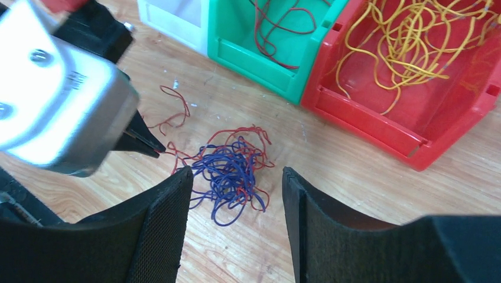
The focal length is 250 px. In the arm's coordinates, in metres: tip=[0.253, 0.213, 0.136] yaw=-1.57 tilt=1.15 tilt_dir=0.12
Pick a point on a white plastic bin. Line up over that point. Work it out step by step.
White plastic bin: pixel (176, 17)
Where the gripper would land: (273, 189)
Error right in the image ≈ -0.103 m
Error up in the image ≈ 0.199 m
Image right, in the arm's axes = (cos(yaw), sin(yaw)) = (cos(-1.57), sin(-1.57)) = (0.001, -1.000)
Image up, in the arm's axes = (-sin(yaw), cos(yaw)) = (1.000, 0.001)
Move = error right × image right + error up × image up = -0.103 × (0.001, -1.000) + 0.199 × (1.000, 0.001) = (0.199, 0.103) m
Target = tip + move = (0.253, 0.213) + (0.199, 0.103) = (0.452, 0.316) m
Distance to move = √(0.199² + 0.103²) = 0.224 m
Lined up before moving (within 0.02 m)? 0.224 ≥ 0.02, so no
